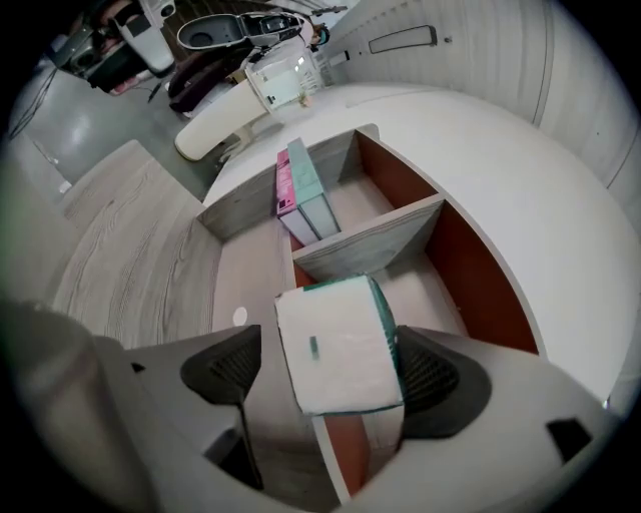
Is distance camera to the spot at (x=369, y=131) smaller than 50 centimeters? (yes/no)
Yes
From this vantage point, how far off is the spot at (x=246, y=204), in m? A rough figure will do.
0.43 meters
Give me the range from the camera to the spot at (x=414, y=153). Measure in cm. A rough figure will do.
40 centimeters
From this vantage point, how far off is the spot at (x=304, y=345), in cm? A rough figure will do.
8 centimeters
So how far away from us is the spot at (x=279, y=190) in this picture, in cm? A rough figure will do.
21 centimeters
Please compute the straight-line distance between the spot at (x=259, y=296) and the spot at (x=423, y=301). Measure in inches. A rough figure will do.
13 inches
